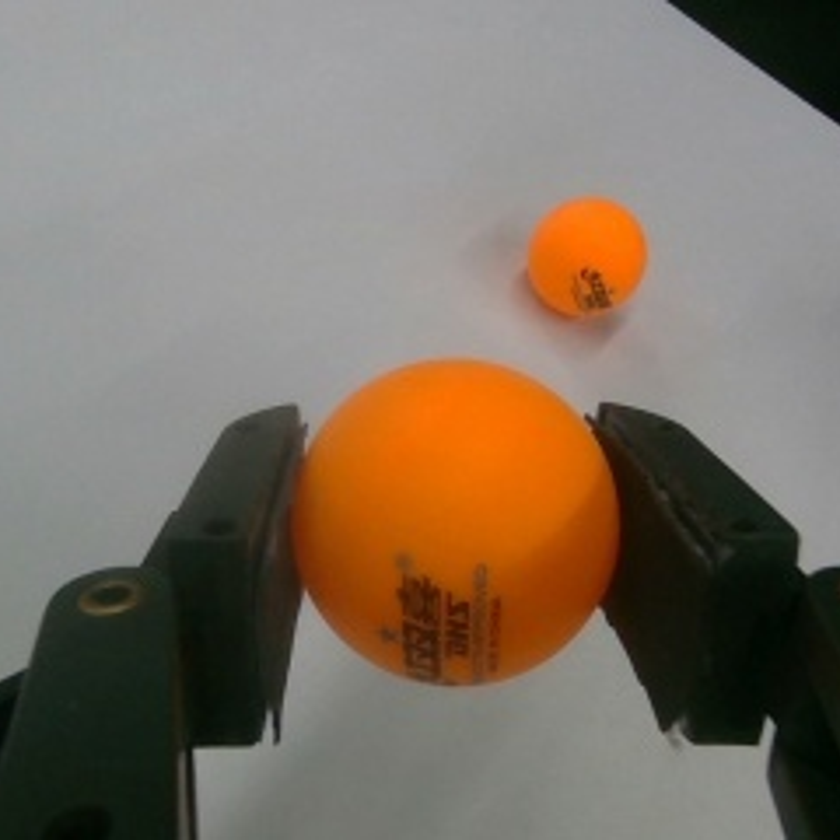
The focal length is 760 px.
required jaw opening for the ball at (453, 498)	3.5 centimeters
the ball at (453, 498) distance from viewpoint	6.9 centimeters
